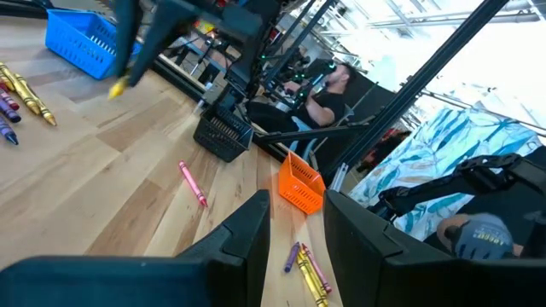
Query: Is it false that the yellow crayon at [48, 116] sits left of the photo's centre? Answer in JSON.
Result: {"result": "no"}
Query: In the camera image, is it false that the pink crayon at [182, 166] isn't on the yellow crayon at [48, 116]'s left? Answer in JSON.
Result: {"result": "no"}
